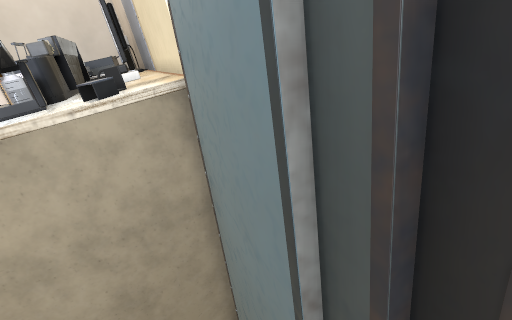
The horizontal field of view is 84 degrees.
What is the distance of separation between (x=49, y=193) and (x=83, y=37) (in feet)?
6.51

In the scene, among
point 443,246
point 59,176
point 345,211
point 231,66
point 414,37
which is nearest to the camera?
point 414,37

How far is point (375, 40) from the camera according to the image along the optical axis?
0.14 metres

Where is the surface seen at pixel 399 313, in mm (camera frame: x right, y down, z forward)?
(105, 112, 206)

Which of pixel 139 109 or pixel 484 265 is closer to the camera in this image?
pixel 484 265

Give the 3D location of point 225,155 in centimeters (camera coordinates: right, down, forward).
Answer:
(-4.1, -0.6, 38.3)

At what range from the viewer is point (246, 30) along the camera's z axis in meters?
0.22

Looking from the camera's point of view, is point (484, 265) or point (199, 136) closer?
point (484, 265)

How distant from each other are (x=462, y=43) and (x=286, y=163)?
0.13 meters

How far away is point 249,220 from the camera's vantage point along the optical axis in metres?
0.36

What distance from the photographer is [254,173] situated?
0.29 m

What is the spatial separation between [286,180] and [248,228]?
0.568ft

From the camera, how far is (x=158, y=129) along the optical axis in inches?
20.59

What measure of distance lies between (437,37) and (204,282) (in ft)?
2.19

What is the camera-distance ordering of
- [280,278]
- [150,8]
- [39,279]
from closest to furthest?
[280,278] → [39,279] → [150,8]

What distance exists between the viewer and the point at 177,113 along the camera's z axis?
0.53 m

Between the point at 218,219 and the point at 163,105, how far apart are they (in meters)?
0.25

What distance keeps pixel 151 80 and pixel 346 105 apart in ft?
1.82

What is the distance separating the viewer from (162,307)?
638mm

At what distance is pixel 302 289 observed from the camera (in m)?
0.27

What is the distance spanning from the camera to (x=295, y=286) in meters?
0.27

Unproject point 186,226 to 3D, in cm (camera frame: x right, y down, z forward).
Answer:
(-14.9, 14.2, 60.5)
